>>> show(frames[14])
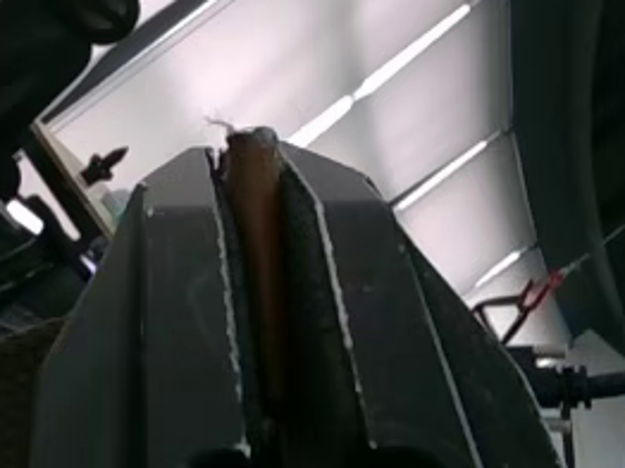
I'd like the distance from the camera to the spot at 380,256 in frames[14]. 7.4 centimeters, roughly.
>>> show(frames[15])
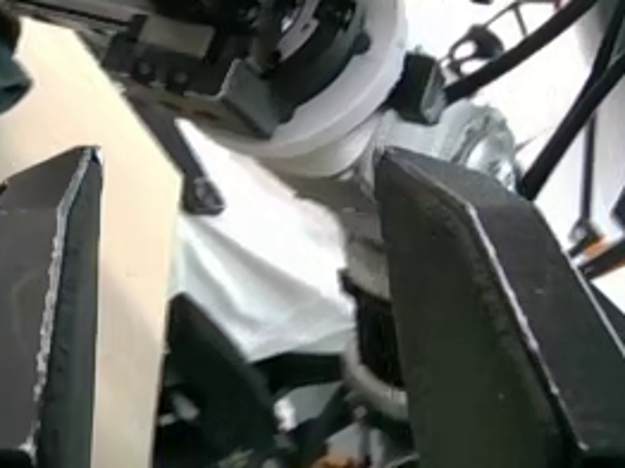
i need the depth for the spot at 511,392 Close to 7.1 centimeters.
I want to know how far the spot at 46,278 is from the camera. It's roughly 7.1 centimeters from the lens.
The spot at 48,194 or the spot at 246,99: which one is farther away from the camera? Farther: the spot at 246,99
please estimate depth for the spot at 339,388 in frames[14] Looks like 6.5 centimeters.
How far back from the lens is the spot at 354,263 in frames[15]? 37.5 centimeters or so.
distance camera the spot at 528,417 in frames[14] It's about 6.7 centimeters away.
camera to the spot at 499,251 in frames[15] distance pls Looks like 7.9 centimeters.
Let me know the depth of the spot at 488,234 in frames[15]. Roughly 8.0 centimeters.
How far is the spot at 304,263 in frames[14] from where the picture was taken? Its depth is about 7.6 centimeters.
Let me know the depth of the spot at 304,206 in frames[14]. Roughly 7.9 centimeters from the viewpoint.
